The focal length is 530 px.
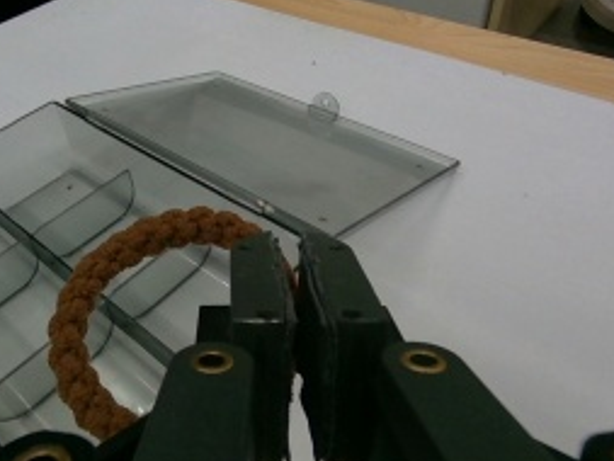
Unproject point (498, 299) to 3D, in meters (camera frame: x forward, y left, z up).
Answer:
(0.233, -0.080, -0.029)

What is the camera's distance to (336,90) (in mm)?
351

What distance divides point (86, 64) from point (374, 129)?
0.235 metres

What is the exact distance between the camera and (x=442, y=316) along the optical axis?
0.226m

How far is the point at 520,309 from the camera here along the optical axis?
0.752 ft

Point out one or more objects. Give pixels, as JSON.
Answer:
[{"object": "ring", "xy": [91, 314]}]

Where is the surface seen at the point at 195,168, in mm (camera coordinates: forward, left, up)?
(226, 49, 27)

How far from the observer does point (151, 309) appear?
0.740 ft

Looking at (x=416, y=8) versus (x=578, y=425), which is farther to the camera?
(x=416, y=8)

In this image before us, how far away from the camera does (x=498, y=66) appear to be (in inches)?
15.89

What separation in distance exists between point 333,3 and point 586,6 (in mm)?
1487

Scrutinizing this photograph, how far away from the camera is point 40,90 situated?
14.52 inches

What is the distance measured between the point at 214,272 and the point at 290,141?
0.106 metres

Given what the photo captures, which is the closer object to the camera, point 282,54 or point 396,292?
point 396,292

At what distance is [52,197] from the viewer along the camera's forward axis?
282 millimetres

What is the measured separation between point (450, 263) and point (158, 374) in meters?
0.137

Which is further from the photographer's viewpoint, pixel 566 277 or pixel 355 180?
pixel 355 180

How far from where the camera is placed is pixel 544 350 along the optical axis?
215mm
